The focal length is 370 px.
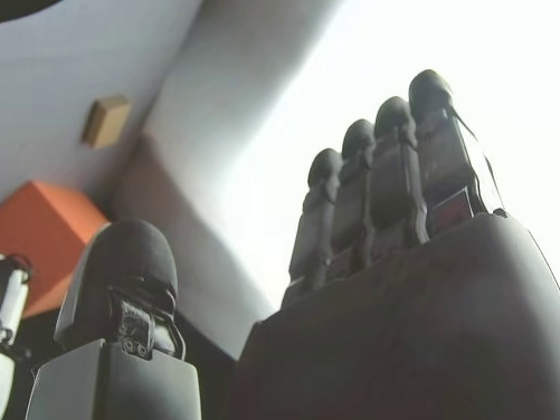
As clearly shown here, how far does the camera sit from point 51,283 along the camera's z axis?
0.392 meters

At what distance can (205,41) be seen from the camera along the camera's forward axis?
39.8 cm

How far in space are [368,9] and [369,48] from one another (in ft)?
0.106

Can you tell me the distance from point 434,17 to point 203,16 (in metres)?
0.222

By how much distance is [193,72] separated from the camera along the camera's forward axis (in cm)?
42.1

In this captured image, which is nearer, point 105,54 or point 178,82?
point 105,54

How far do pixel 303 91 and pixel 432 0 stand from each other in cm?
14.4

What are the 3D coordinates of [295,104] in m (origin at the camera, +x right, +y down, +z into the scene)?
(0.017, -0.113, 0.396)

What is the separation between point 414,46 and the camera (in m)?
0.326

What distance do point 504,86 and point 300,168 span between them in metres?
0.223

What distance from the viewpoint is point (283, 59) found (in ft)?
1.242

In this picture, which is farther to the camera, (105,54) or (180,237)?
(180,237)

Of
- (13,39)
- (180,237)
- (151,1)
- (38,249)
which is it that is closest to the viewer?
(13,39)

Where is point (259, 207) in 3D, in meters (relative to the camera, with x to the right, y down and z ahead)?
(-0.025, -0.003, 0.477)

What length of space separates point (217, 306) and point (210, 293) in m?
0.025

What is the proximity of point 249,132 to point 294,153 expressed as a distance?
5.7 cm

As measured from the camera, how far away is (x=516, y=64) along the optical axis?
11.72 inches

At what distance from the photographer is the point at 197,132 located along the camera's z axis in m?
0.460

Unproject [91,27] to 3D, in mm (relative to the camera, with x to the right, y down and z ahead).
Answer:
(-143, -139, 301)

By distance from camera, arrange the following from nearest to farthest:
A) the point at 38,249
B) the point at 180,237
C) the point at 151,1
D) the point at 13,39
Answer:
the point at 13,39 < the point at 151,1 < the point at 38,249 < the point at 180,237

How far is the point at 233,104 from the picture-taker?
16.70 inches

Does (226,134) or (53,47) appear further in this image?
(226,134)

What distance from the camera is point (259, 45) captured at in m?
0.380
